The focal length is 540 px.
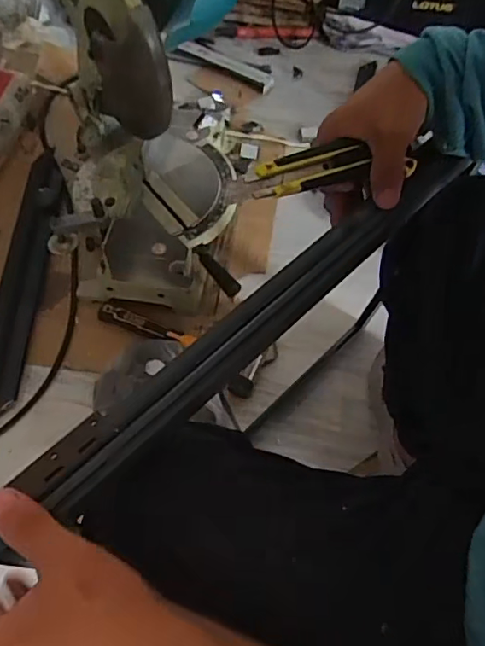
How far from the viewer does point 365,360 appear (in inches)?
37.19

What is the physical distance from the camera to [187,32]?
871 mm

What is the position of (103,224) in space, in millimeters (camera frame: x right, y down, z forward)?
(-231, -164, 901)

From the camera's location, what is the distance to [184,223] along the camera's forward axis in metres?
1.017

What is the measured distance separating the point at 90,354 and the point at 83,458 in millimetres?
631

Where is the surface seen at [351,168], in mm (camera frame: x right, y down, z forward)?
(86, -123, 430)

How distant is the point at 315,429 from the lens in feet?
2.868

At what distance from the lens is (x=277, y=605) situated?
13.33 inches

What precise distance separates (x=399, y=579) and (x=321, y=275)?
21.8cm

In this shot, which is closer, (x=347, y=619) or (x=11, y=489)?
(x=11, y=489)

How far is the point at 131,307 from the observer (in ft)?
3.113

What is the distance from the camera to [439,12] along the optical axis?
141.2 centimetres

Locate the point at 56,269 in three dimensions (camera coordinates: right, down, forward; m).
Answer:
(-0.354, -0.102, 1.032)

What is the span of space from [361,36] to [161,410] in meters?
1.398

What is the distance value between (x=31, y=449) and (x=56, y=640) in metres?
0.627

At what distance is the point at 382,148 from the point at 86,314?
27.18 inches

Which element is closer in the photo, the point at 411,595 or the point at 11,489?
the point at 11,489

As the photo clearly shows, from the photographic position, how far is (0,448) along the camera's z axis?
846 millimetres

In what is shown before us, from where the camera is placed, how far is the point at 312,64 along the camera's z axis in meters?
1.441

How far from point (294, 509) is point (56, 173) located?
3.239 feet
